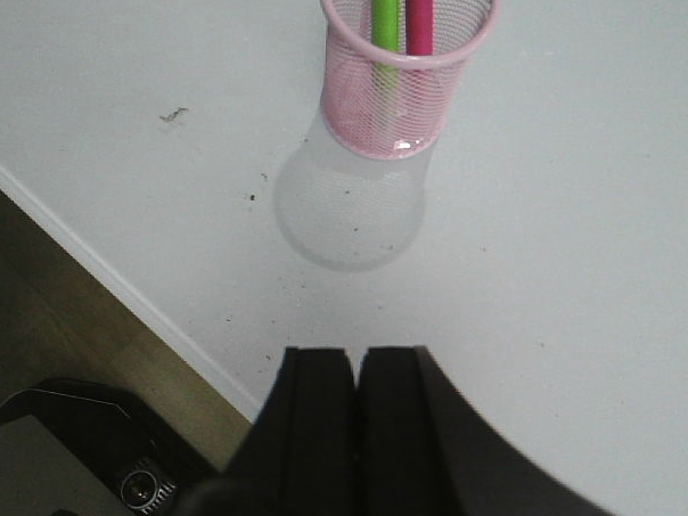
Let me know the depth of the surface at column 39, row 288. Give it in centimetres. 100.9
Give me the range from the camera to the surface at column 11, row 23. Give it in centimetres. 36.3
Can you tell how far the surface at column 359, row 263 is from the camera? Give it in centimetres. 32.8
Find the real distance, not the image one, between the surface at column 649, row 359 and the surface at column 15, row 31. Give it in centimetres. 43.7
Work out how far the surface at column 622, row 386 is from the camera's viewpoint. Give it in centimetres. 31.6
Estimate, in the real 3D scene, the distance from the surface at column 11, row 23 to the surface at column 39, row 288. Give it in centimetres. 75.3
